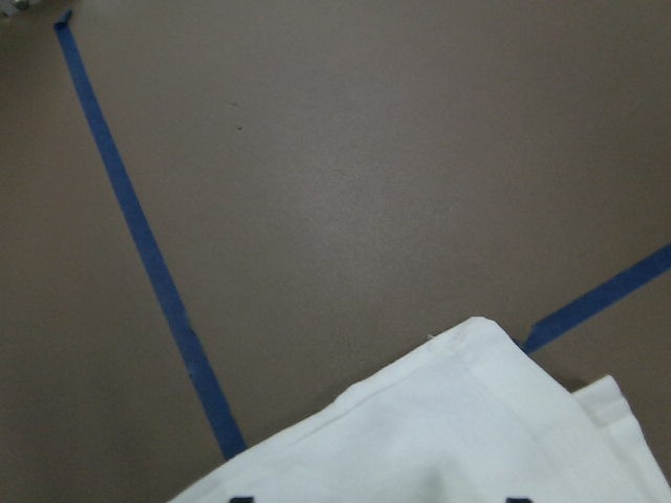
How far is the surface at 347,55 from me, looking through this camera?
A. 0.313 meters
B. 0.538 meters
A
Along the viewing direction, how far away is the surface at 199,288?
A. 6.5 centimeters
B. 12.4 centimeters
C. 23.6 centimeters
C
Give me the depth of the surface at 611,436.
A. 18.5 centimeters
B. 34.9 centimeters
A
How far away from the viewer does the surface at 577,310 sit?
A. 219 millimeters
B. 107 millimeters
A
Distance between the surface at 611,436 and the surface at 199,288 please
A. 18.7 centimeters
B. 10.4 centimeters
A
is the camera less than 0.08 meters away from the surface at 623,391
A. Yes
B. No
B
